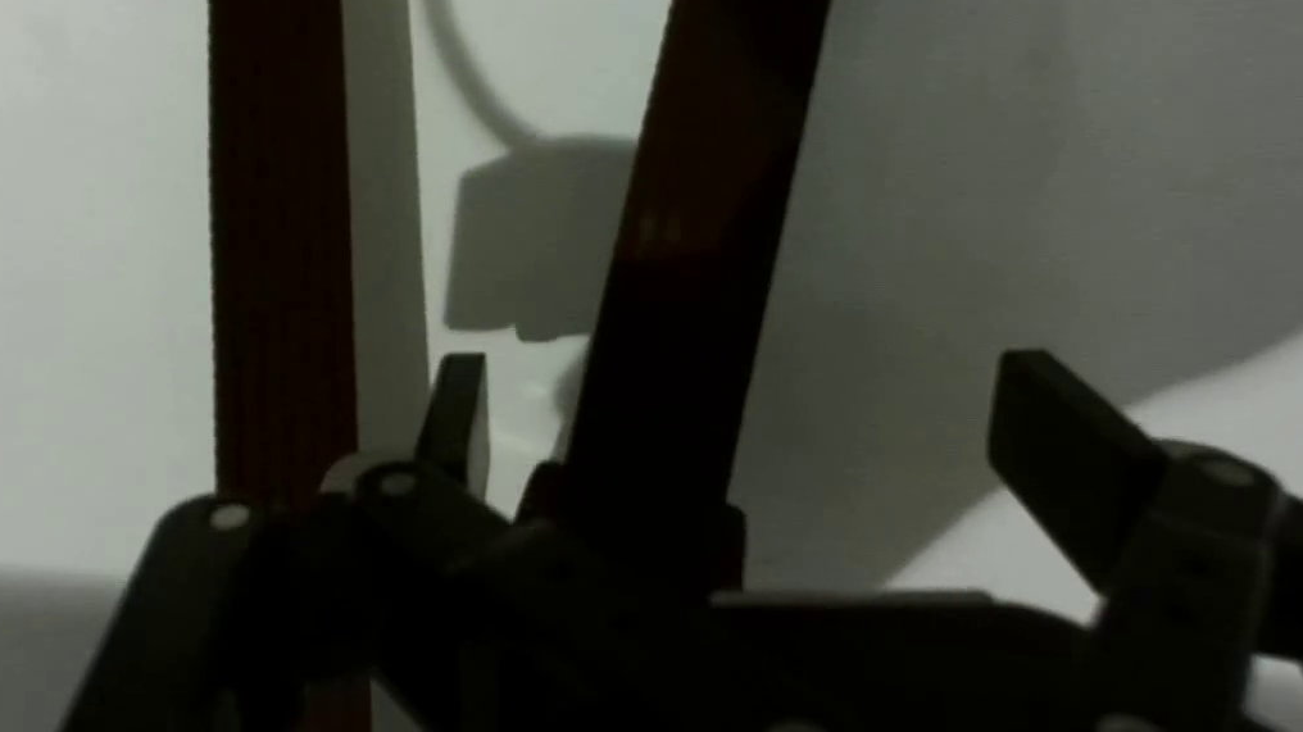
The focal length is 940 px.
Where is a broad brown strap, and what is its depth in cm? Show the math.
Position in the image: (280, 172)
Edges: (211, 160), (347, 157)
Span in the image = √((347 - 211)² + (160 - 157)²) = 136 px
Actual span ≈ 2.4 cm
Depth = focal length · actual span / span in the image = 940 · 2.4 / 136 = 16.6 cm
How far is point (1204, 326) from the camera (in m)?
0.198
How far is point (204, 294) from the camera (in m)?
0.205
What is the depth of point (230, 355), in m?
0.164
